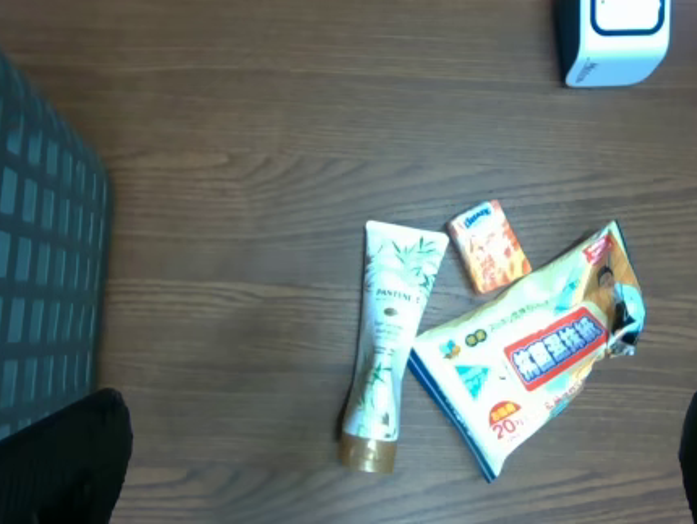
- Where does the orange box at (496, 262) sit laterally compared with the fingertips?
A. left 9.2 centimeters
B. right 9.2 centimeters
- B
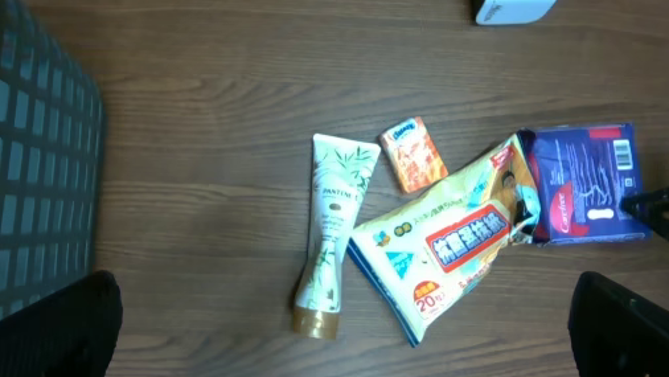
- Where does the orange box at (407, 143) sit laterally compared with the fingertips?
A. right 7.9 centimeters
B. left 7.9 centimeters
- A
